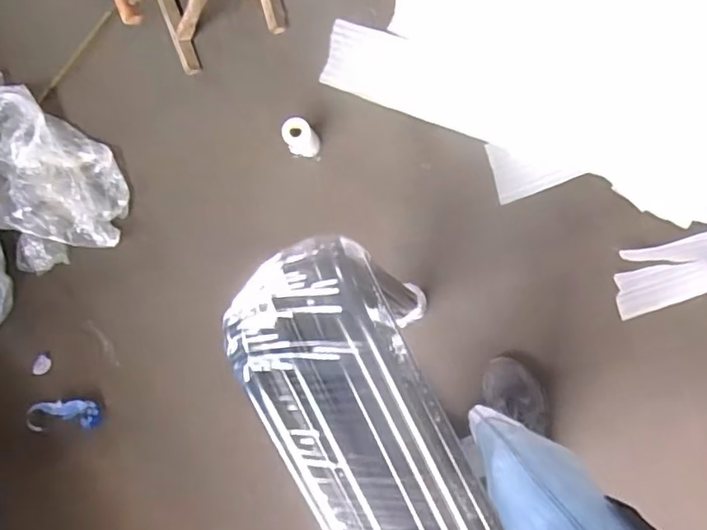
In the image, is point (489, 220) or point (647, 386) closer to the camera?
point (647, 386)

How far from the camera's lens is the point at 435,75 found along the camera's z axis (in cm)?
114.5

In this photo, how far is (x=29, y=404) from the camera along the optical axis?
1228mm

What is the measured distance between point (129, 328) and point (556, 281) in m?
0.842

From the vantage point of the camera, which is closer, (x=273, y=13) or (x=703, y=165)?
(x=703, y=165)

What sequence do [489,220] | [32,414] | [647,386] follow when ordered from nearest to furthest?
[647,386] → [489,220] → [32,414]

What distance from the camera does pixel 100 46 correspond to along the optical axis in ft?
3.987

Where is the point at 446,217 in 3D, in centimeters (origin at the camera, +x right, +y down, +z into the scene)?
(17.7, -9.0, 112.0)

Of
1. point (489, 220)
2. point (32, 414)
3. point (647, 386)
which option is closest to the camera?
point (647, 386)

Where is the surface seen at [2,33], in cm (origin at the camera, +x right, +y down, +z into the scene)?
(-81.0, -53.6, 135.9)

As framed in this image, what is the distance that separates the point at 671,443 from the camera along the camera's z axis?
3.193 ft

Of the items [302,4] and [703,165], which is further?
[302,4]

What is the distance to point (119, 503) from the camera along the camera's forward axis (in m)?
1.208

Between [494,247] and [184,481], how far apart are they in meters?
0.769

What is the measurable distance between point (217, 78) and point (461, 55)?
0.493 metres

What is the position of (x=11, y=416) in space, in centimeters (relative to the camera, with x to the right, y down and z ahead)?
(-70.8, 31.5, 122.0)

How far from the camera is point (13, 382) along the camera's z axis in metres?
1.235

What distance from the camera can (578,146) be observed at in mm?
1093

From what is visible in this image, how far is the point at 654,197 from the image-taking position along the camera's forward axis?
106.9cm

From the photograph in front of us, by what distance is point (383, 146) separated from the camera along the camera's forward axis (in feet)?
3.765

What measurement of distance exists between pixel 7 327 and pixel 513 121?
1121 mm

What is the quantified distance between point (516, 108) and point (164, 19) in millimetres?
730

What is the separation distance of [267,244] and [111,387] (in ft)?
1.451
